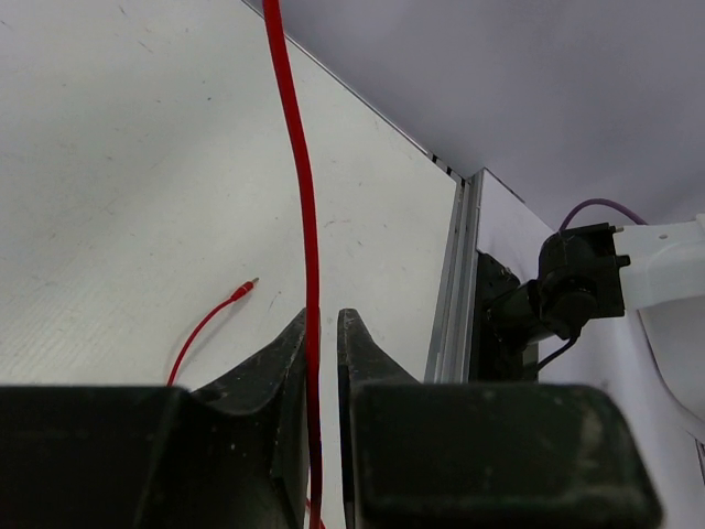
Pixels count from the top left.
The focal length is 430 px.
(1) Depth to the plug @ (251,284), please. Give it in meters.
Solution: 0.329 m or so.
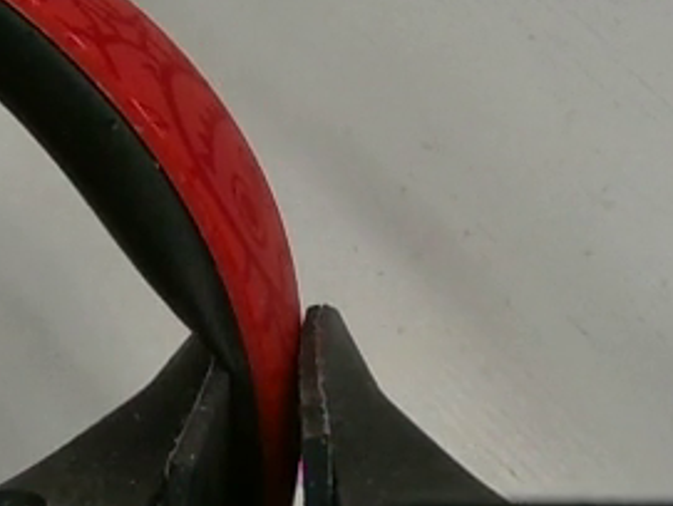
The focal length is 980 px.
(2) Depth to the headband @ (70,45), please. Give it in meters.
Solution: 0.106 m or so.
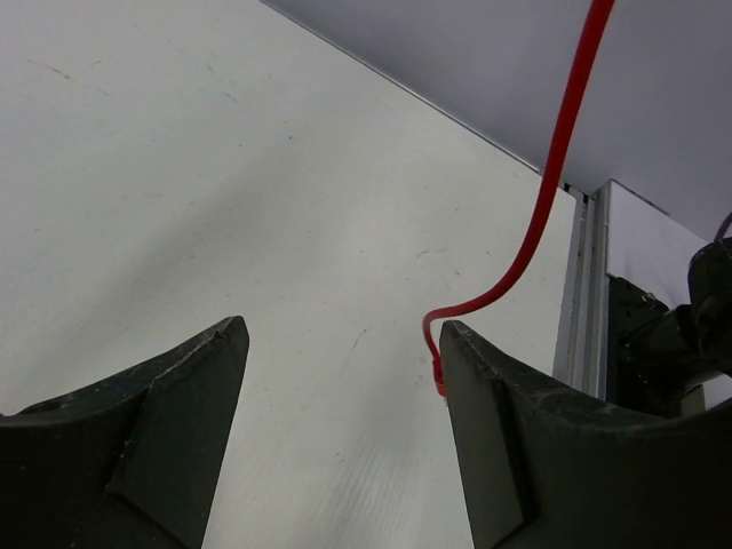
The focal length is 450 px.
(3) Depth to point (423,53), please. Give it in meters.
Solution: 0.566 m or so.
